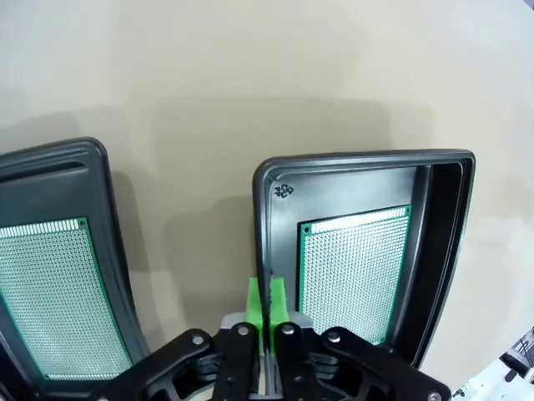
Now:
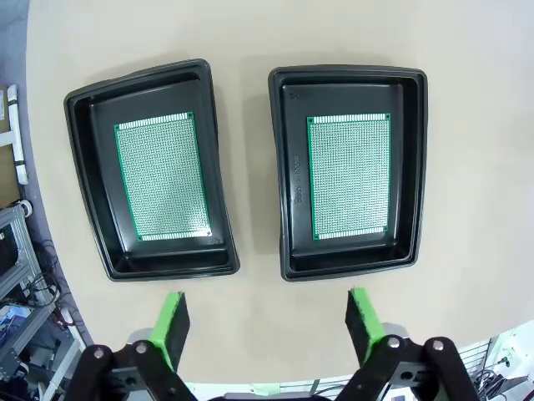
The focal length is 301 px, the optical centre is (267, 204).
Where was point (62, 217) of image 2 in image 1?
out of view
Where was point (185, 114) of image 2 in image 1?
[75, 222]
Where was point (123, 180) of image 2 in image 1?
[6, 307]
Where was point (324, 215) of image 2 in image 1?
hidden
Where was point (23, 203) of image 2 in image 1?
out of view
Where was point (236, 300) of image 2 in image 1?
out of view
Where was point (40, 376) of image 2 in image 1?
out of view
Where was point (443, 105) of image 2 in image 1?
hidden
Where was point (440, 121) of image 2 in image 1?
hidden
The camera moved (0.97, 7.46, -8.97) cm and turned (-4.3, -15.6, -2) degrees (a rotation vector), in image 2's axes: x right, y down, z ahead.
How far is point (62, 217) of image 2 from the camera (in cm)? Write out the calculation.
Match in image 1: out of view, so can't triangulate
Depth: about 28.3 cm
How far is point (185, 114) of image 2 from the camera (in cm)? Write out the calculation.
Match in image 1: (75, 222)
Lens distortion: too large to triangulate
Depth: about 25.2 cm
